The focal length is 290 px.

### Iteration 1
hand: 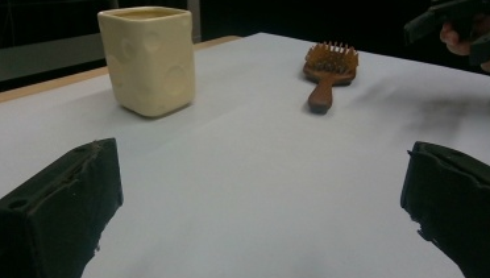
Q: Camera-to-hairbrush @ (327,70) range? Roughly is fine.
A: 0.45 m from the camera.
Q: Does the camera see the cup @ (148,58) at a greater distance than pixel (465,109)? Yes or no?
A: No.

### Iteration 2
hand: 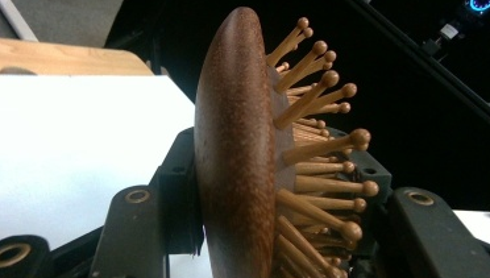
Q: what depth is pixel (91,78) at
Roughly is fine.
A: Roughly 0.41 m.
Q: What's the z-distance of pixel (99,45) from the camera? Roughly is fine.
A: 1.62 m from the camera.
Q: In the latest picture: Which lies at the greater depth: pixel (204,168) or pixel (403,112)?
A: Pixel (403,112), I'd say.

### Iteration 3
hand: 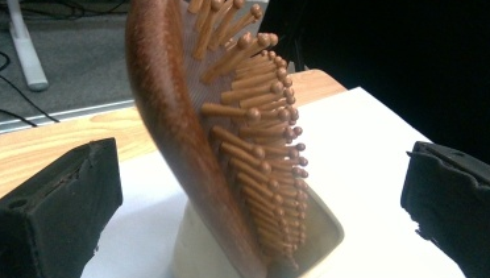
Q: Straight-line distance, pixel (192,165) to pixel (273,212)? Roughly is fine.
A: Close to 0.04 m.
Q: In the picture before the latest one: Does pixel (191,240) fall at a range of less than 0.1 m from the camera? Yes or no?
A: Yes.
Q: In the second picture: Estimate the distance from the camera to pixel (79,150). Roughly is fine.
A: Pixel (79,150) sits about 0.31 m away.
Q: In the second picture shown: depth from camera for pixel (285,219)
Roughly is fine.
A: Maybe 0.08 m.
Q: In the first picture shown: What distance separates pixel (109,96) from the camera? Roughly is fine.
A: Roughly 0.38 m from the viewpoint.
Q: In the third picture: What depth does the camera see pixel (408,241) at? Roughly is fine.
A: The depth is 0.33 m.
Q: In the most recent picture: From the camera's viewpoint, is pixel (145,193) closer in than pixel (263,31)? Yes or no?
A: Yes.
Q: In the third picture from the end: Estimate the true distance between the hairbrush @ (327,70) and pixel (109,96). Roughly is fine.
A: roughly 0.32 m
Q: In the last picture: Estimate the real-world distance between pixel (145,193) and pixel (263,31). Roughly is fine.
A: Around 1.36 m.
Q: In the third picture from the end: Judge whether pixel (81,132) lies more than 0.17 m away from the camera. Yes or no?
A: Yes.
